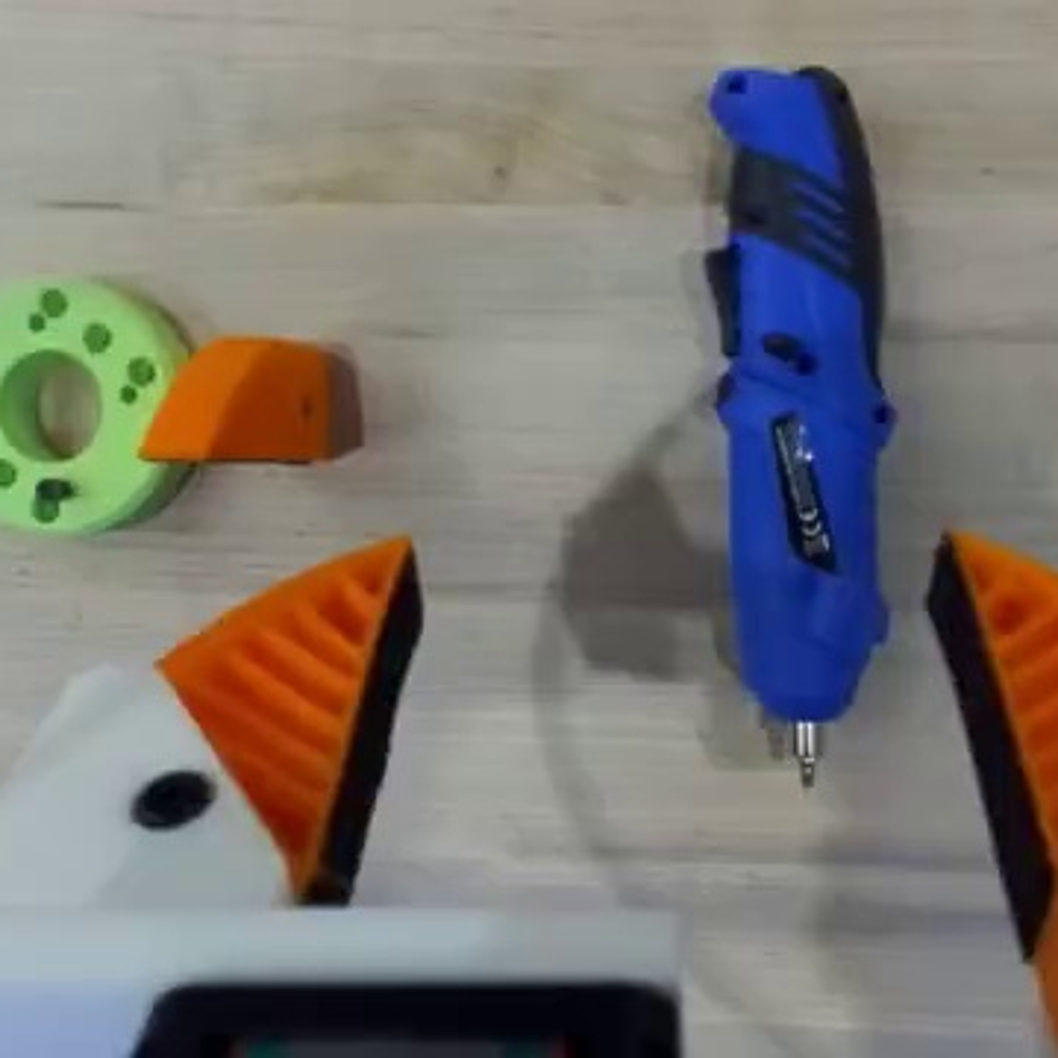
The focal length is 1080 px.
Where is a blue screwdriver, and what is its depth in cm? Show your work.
Position in the image: (800, 412)
Endpoints: (781, 71), (824, 722)
Apparent size = sqrt((824 - 781)^2 + (722 - 71)^2) = 652 px
Actual size ≈ 19.9 cm
Distance = focal length * actual size / apparent size = 1080 * 19.9 / 652 = 33.0 cm
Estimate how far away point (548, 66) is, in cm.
36.6
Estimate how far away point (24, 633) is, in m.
0.388
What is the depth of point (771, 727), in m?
0.370
